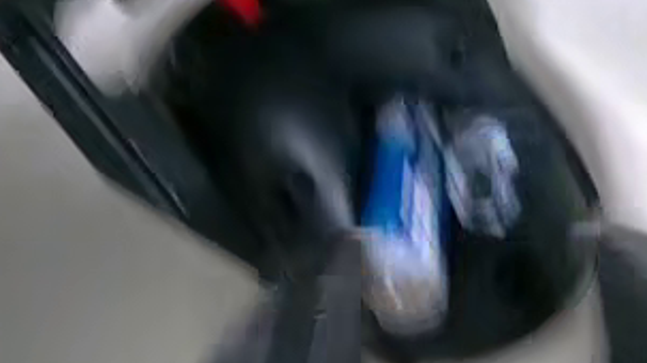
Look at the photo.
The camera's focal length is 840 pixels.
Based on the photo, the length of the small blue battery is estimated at 1.7 inches.
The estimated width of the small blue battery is 0.6 inches.
